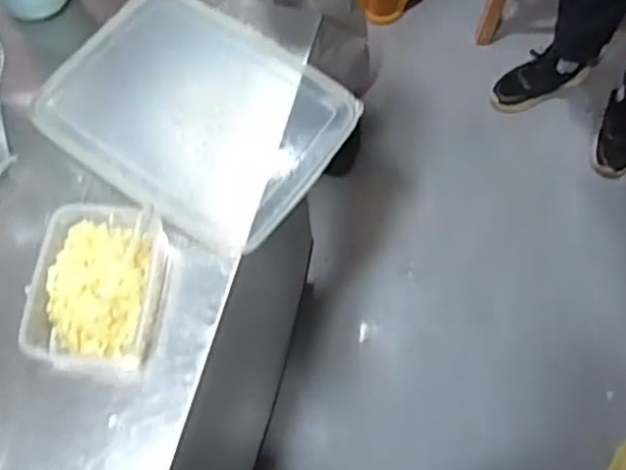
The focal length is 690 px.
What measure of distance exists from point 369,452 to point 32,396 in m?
0.869

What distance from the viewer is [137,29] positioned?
2.480ft

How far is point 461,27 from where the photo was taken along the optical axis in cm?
171.1

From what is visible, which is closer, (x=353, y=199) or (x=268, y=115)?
(x=268, y=115)

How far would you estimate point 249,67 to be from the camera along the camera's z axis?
73.3 cm

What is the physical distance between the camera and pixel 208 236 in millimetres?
671

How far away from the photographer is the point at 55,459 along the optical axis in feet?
1.977

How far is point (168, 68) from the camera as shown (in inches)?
29.05

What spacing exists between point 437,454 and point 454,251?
0.426 metres

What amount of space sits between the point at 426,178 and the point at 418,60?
33.9cm

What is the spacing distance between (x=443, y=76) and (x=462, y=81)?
4.8 centimetres

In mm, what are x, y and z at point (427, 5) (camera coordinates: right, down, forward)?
(297, -590, 1743)

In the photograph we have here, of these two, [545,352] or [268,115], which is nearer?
[268,115]

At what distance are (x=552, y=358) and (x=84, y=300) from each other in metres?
1.051

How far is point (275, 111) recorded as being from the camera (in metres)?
0.714

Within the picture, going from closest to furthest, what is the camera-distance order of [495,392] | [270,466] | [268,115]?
[268,115] < [270,466] < [495,392]

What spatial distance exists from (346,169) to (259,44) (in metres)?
0.825

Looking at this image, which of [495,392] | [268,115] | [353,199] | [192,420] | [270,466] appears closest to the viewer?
[192,420]

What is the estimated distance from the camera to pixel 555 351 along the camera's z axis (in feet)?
4.555

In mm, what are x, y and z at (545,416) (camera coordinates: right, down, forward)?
(467, 364, 1338)

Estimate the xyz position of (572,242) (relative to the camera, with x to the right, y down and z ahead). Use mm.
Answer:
(565, 16, 1448)

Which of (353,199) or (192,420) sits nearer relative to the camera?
(192,420)

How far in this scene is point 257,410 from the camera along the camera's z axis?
1.149 meters
